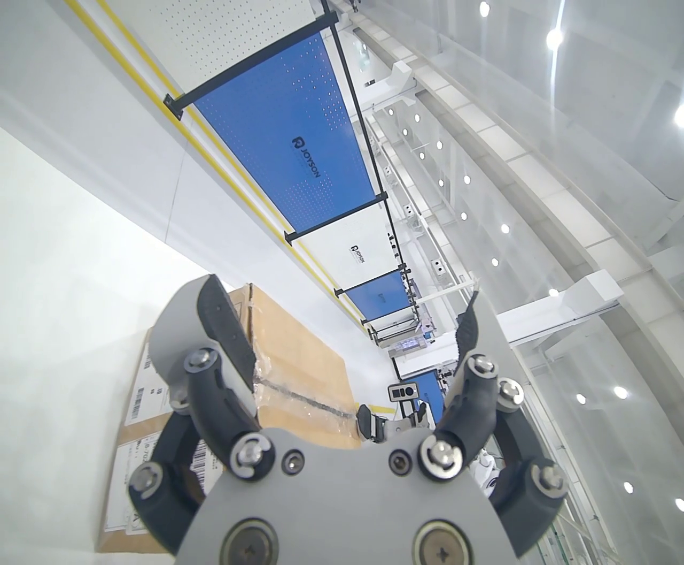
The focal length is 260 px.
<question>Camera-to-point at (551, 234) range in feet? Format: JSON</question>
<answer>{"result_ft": 23.5}</answer>
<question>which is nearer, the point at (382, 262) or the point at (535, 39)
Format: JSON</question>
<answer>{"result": "point at (382, 262)"}</answer>
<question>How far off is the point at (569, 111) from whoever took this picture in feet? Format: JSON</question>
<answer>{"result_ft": 20.4}</answer>
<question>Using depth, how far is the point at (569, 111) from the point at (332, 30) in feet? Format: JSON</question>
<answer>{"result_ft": 26.8}</answer>
